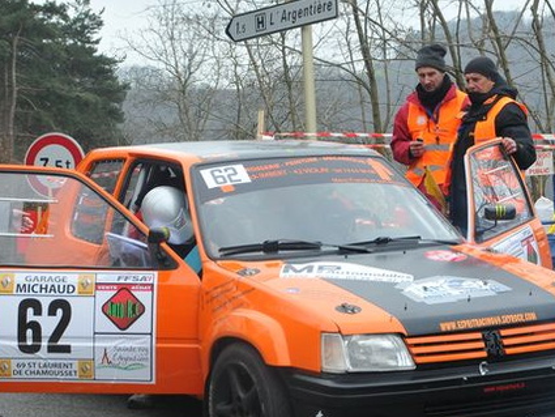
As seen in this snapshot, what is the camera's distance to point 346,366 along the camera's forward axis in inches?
177

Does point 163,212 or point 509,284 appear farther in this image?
point 163,212

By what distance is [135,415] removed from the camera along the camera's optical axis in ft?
21.2

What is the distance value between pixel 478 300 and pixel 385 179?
1.54 meters

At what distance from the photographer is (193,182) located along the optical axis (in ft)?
19.4

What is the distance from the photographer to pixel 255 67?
20544 millimetres

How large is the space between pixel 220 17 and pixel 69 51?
1302 inches

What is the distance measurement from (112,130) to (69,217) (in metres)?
46.2

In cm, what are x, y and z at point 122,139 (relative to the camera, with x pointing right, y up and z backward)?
(-726, 323, -5088)

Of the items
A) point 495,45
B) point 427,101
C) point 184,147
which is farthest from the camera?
point 495,45

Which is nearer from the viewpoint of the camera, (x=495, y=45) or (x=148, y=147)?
(x=148, y=147)

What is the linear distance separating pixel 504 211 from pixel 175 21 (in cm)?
2043

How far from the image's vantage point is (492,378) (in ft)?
15.2

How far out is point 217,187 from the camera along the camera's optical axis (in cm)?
585

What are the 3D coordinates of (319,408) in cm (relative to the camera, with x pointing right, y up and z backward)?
(17, -82, -452)

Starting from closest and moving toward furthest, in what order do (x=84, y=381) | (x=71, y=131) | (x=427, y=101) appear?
1. (x=84, y=381)
2. (x=427, y=101)
3. (x=71, y=131)

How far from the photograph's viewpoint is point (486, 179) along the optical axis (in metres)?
7.08

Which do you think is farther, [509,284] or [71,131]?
[71,131]

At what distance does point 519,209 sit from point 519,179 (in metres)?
0.30

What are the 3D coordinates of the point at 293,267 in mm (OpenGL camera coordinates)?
(75, -280, -5221)

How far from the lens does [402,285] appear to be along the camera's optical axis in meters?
4.94

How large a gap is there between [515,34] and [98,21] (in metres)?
38.1

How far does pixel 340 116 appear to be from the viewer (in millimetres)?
27256
